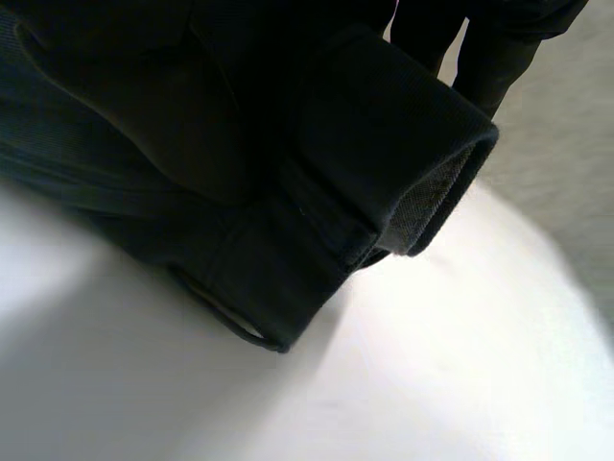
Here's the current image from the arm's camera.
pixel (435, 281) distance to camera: 30 cm.
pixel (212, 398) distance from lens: 14 cm.
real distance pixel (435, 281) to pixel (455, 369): 8 cm.
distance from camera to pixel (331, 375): 18 cm.
